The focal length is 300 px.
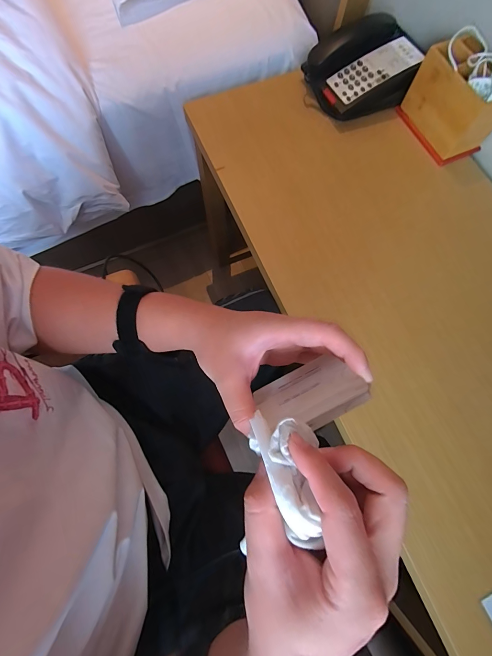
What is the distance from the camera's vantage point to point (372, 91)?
0.569 meters

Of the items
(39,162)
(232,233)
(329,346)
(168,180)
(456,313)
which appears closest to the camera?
(329,346)

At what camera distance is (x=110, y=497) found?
283 millimetres

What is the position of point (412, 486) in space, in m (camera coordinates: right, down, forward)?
(0.245, 0.232, 0.448)

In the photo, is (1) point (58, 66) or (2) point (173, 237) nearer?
(1) point (58, 66)

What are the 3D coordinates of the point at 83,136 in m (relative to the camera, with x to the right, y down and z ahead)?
(-0.332, -0.393, 0.607)

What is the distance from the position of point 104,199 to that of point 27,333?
52.1 centimetres

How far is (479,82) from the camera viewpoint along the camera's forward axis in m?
0.475

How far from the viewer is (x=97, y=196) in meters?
0.686

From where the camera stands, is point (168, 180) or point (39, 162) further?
point (168, 180)

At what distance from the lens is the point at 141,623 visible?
294 mm

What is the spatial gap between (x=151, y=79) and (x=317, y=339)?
71.3 cm

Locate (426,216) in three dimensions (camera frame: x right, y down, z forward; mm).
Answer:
(336, -209, 556)

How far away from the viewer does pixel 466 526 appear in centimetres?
42.3

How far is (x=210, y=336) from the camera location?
247mm

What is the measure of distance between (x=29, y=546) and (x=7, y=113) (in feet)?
2.326

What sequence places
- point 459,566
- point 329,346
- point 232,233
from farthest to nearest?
point 232,233, point 459,566, point 329,346

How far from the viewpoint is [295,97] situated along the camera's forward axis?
0.627m

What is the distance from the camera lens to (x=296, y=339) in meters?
0.219

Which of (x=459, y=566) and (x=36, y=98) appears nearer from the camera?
(x=459, y=566)

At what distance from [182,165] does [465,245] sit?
2.251 feet

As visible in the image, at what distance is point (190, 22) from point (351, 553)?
3.093 ft

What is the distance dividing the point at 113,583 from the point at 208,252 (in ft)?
3.195
